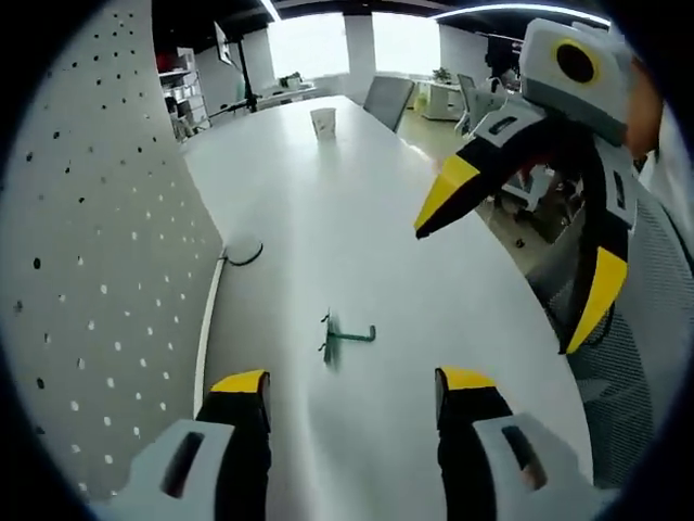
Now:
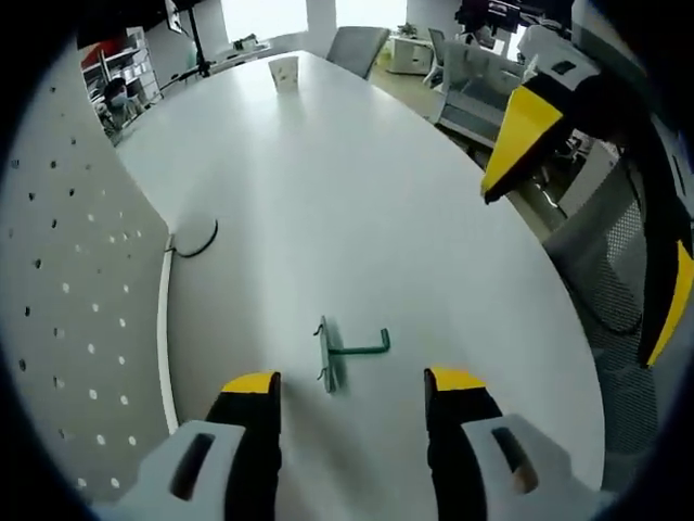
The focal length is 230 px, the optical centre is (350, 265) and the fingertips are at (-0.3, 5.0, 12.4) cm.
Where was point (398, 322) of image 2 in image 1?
[389, 321]
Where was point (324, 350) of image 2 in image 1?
[326, 333]
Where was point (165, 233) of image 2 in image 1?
[219, 244]
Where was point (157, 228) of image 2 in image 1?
[213, 238]
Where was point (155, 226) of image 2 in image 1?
[211, 236]
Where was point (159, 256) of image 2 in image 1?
[213, 263]
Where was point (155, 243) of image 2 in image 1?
[210, 251]
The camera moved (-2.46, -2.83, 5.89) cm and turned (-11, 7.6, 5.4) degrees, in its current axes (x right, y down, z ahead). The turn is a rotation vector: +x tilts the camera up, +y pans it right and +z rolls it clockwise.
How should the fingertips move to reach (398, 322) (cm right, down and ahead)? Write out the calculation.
Match in image 1: (389, 321)
Lens distortion: small
Corrected for the turn = (389, 321) rotated by (11, -7.6, -5.4) degrees = (360, 273)
Shift in y = 273 - 322 = -49 px
Pixels from centre = 273 - 265 = 8 px
Depth = (focal length · move down - pixels from centre · move ahead) / shift = (230 · (-2.83) - 8 · 5.89) / (-49) = (-650.9 - 47.12) / (-49) = -698.02 / (-49) = 14.2 cm
Right of the camera ≈ 3.1 cm
Down from the camera ≈ 3.7 cm
Offset = (right, down, depth) - fingertips = (3.1, 3.7, 14.2) - (-0.3, 5.0, 12.4) = (3.4, -1.3, 1.8) cm
If I closed now, would that point be between the fingertips? no
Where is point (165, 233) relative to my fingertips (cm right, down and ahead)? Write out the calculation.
Match in image 1: (219, 244)
Lens distortion: too large to triangulate
Estimated depth ≈ 17.0 cm
Right of the camera ≈ -18.2 cm
Down from the camera ≈ -3.1 cm
Offset = (right, down, depth) - fingertips = (-18.2, -3.1, 17.0) - (-0.3, 5.0, 12.4) = (-17.9, -8.1, 4.6) cm
If I closed now, would that point be between the fingertips? no
